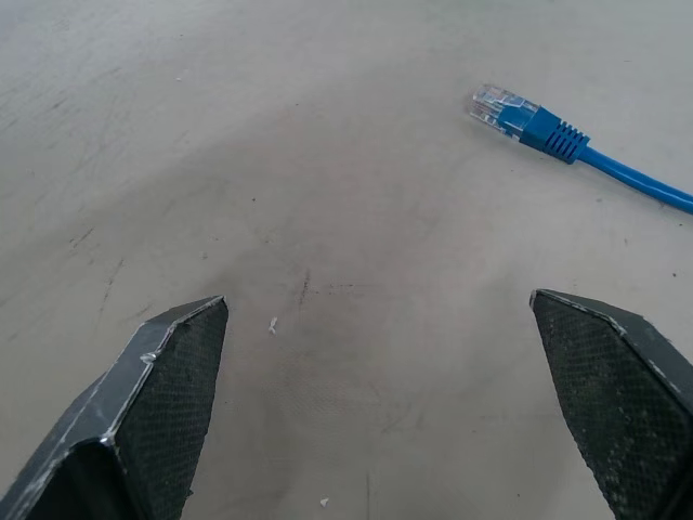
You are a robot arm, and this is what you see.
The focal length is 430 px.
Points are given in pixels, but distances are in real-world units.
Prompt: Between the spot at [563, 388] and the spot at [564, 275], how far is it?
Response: 4.4 centimeters.

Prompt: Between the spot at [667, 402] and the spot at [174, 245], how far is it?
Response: 11.7 centimeters.

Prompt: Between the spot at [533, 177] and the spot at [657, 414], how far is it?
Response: 9.5 centimeters.

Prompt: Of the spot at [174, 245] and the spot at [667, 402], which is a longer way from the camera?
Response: The spot at [174, 245].

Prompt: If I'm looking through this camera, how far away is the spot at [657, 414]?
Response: 6.2 centimeters.

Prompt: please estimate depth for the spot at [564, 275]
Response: 12.2 centimeters.

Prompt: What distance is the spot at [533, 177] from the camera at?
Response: 14.1 centimeters.

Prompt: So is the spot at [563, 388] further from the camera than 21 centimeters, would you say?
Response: No.

